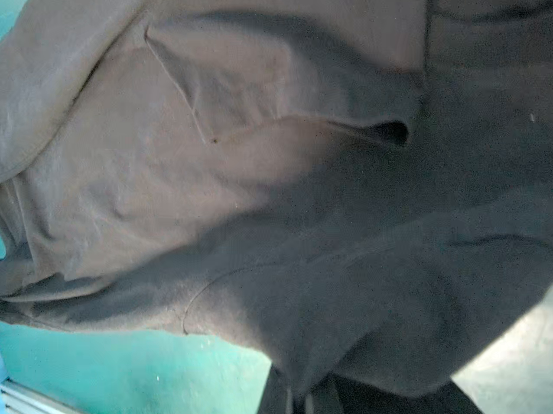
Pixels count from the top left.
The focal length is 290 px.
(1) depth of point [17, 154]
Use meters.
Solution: 0.350 m
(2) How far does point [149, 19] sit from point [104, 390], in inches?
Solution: 16.6 in
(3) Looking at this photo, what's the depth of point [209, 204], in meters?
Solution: 0.241 m
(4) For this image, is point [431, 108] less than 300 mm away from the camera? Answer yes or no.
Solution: yes
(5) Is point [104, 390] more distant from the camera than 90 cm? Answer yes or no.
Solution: no
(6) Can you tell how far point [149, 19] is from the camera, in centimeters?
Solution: 21.7 cm
